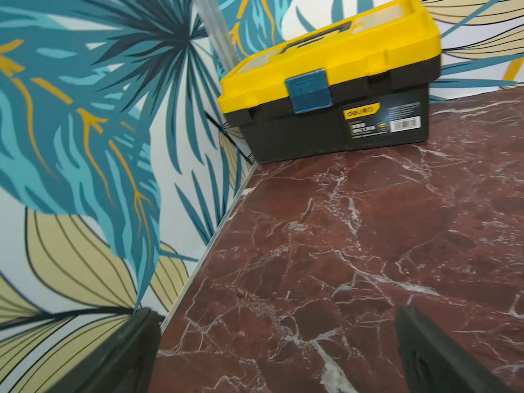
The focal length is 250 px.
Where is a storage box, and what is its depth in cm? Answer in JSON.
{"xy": [332, 91], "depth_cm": 38.1}
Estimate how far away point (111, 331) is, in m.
0.32
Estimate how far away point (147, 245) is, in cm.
37.9
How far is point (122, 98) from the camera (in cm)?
36.0
